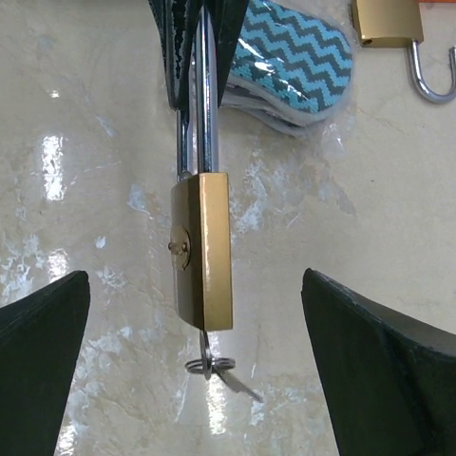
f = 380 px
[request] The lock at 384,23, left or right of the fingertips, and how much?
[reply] Right by 17.8 cm
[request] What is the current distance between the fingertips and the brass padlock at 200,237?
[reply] 4.8 cm
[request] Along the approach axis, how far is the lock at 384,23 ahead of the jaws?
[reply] 29.7 cm
